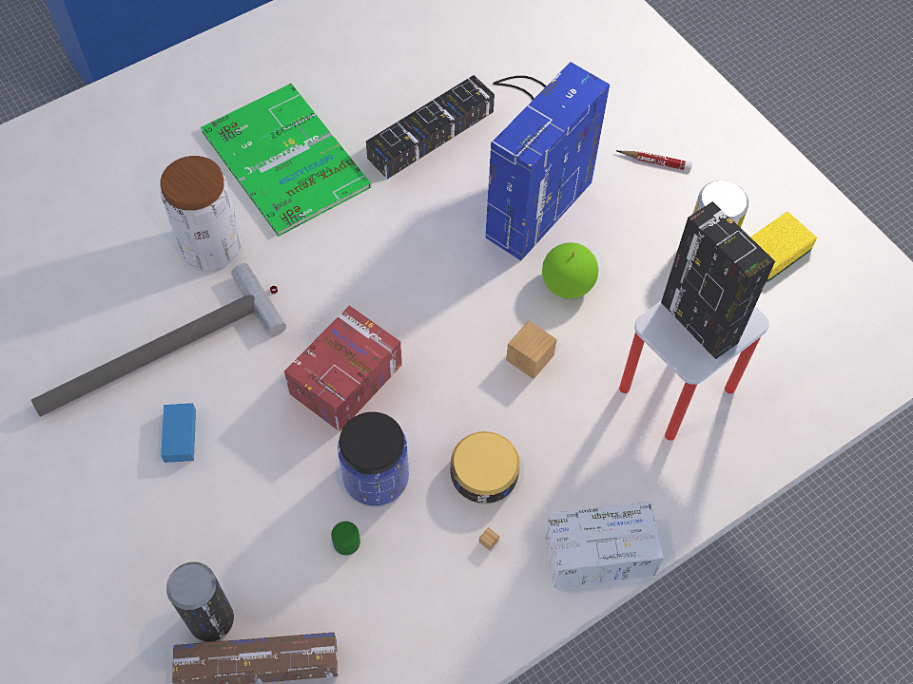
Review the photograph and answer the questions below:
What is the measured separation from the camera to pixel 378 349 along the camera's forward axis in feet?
4.852

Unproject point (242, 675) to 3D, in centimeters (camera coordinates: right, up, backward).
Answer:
(-23.8, -37.1, -130.5)

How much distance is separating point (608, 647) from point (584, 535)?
0.826 m

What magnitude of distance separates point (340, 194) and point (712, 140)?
0.553 m

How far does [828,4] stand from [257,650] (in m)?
2.281

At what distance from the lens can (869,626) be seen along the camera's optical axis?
213.6 centimetres

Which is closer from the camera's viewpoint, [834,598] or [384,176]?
[384,176]

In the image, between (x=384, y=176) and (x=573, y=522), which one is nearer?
(x=573, y=522)

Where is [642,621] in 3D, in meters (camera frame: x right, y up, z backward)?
(0.338, -0.508, -2.135)

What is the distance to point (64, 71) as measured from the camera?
2.763 meters

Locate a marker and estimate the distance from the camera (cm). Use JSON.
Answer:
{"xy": [658, 160], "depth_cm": 169.9}

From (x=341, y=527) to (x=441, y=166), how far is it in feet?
1.886

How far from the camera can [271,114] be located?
1733mm

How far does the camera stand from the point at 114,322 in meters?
1.568

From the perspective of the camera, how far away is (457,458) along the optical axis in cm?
143.9

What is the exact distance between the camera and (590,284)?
61.23 inches

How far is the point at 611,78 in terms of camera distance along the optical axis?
179.0cm
